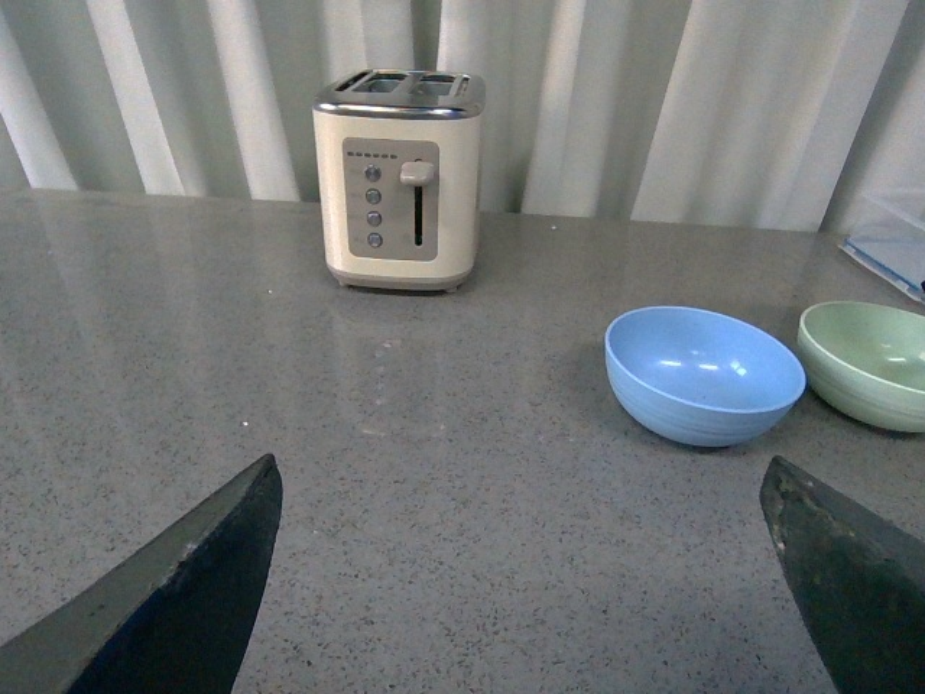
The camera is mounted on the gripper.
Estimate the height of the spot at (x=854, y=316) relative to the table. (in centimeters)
4 cm
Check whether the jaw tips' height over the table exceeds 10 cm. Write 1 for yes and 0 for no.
1
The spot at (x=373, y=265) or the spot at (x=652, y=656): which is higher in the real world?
the spot at (x=373, y=265)
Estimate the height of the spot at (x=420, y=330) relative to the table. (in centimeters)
0 cm
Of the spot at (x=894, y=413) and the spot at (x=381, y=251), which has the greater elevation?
the spot at (x=381, y=251)
